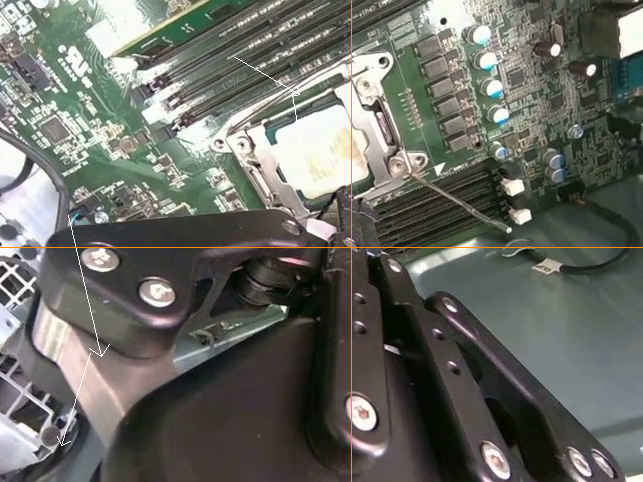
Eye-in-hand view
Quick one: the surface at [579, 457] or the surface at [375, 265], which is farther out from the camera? The farther one is the surface at [375, 265].
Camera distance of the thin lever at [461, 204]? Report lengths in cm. Roughly 23 centimetres from the viewpoint.
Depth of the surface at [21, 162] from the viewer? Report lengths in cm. Approximately 22 centimetres.
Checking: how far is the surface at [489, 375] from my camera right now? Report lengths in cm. 10 centimetres or so.
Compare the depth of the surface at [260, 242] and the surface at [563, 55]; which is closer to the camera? I'd say the surface at [260, 242].
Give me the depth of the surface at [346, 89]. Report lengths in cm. It's roughly 19 centimetres from the lens.
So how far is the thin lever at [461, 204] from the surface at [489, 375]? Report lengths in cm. It comes to 15 centimetres.
